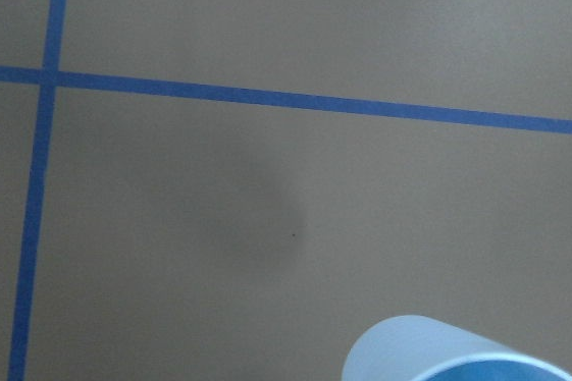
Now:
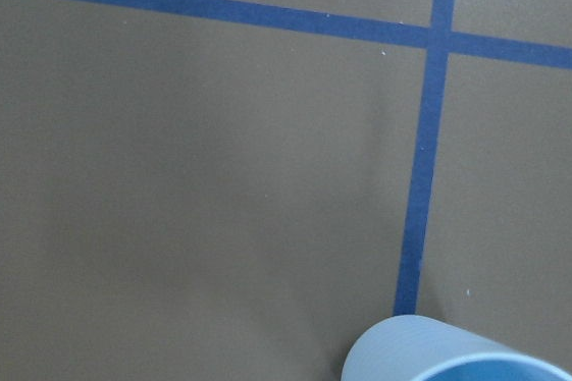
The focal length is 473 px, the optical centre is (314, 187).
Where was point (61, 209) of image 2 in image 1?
[404, 251]
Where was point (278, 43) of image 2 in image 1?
[527, 139]
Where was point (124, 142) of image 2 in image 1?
[440, 206]
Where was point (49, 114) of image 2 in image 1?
[392, 192]
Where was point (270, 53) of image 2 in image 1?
[523, 145]
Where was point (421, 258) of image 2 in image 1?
out of view
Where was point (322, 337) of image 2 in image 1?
[565, 320]
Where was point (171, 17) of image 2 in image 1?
[463, 126]
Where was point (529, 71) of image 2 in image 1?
out of view
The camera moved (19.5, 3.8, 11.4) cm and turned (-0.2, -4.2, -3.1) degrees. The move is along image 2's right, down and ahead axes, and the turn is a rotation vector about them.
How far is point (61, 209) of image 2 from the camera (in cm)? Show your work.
Match in image 1: (404, 251)
Lens distortion: small
With the camera's turn undone = (404, 251) rotated by (0.2, 4.2, 3.1) degrees = (437, 256)
Parallax in x = 437 − 61 = 376 px
Pixels from centre = 437 − 314 = 123 px
Depth = (focal length × move right − pixels from centre × move ahead) / parallax = (473 × 19.5 − 123 × 11.4) / 376 = (9223.5 − 1402.2) / 376 = 7821.3 / 376 = 20.8 cm
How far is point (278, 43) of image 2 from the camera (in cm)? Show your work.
Match in image 1: (527, 139)
Lens distortion: small
With the camera's turn undone = (527, 139) rotated by (0.2, 4.2, 3.1) degrees = (573, 149)
Parallax in x = 573 − 278 = 295 px
Pixels from centre = 573 − 314 = 259 px
Depth = (focal length × move right − pixels from centre × move ahead) / parallax = (473 × 19.5 − 259 × 11.4) / 295 = (9223.5 − 2952.6) / 295 = 6270.9 / 295 = 21.3 cm
